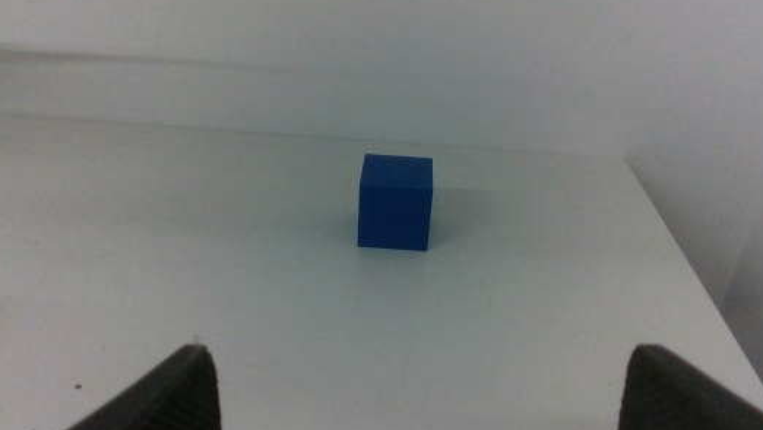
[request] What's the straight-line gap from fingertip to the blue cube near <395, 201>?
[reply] Approximately 0.340 m.
